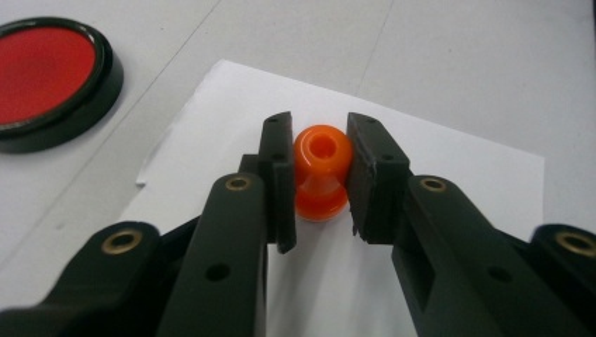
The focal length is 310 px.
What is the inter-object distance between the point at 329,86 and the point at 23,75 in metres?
0.133

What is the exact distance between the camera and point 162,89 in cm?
14.2

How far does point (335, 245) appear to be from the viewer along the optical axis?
11.0 cm

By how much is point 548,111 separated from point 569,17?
76 mm

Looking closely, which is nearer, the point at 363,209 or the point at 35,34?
the point at 363,209

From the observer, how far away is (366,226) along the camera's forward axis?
0.267 ft

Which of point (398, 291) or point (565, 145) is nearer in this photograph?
point (398, 291)

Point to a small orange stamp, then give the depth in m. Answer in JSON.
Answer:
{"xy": [321, 169], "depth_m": 0.091}

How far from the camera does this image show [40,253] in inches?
4.20

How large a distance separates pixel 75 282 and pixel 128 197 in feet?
0.259

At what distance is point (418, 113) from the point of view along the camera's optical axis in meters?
0.138

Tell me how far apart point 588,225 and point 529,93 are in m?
0.065

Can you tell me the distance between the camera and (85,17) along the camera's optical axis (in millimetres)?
163

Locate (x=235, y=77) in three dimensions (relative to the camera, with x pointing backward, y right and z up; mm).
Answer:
(-145, -30, 43)

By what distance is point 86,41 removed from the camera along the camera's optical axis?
138 millimetres

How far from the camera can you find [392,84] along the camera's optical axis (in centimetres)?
14.5

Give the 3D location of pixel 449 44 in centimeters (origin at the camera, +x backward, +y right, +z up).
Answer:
(-15.9, 7.9, 6.5)

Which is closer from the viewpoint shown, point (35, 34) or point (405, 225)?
point (405, 225)
